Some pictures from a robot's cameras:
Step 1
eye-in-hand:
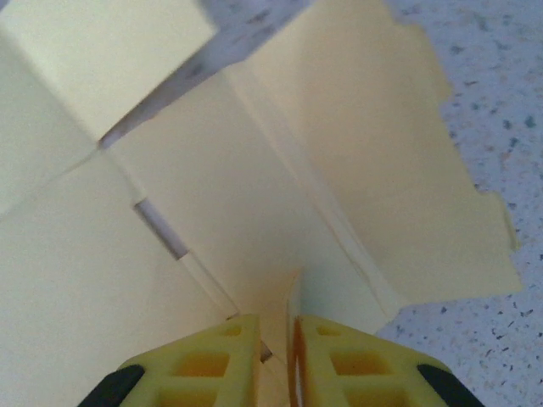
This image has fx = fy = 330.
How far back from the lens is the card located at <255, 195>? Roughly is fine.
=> 101 millimeters
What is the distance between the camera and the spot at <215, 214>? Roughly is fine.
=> 100 millimeters
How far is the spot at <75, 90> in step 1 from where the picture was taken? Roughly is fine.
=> 88 millimeters
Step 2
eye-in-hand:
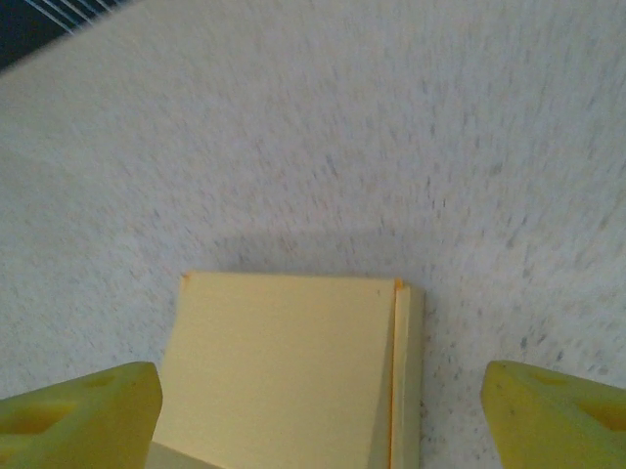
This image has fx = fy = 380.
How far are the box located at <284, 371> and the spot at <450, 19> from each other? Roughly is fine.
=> 245 millimeters
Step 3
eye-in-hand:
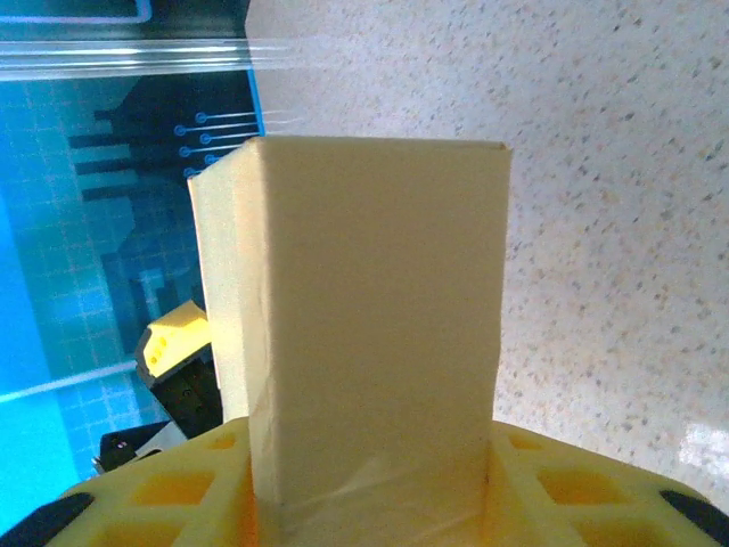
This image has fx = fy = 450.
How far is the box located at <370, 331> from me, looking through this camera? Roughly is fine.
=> 66 millimeters
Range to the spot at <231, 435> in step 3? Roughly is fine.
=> 83 millimeters
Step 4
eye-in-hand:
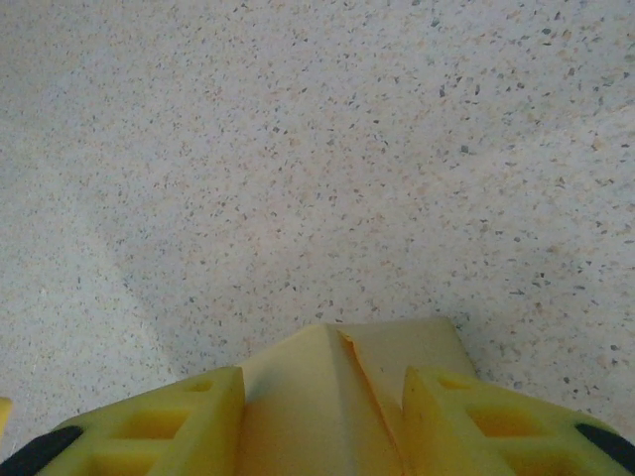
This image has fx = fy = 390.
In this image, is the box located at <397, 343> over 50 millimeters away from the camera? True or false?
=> True
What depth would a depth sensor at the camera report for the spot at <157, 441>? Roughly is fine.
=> 61 millimeters
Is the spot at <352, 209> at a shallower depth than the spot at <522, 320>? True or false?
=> False
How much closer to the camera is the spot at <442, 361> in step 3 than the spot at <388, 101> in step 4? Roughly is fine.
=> 130 millimeters
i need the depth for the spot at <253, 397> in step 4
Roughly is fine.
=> 95 millimeters
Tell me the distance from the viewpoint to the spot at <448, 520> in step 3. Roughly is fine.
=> 78 millimeters
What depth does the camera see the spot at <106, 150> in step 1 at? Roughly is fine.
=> 91 millimeters
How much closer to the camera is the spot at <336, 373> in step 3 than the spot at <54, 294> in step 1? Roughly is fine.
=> 30 millimeters
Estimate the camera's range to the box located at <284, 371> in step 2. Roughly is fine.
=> 195 millimeters
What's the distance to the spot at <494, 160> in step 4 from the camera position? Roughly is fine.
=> 173 millimeters
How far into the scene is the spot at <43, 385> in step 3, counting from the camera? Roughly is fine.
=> 715 millimeters
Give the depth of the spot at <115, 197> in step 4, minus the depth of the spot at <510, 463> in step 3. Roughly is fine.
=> 240 millimeters
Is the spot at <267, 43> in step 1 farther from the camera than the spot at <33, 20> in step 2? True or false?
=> False
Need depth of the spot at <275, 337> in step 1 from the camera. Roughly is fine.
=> 109 millimeters
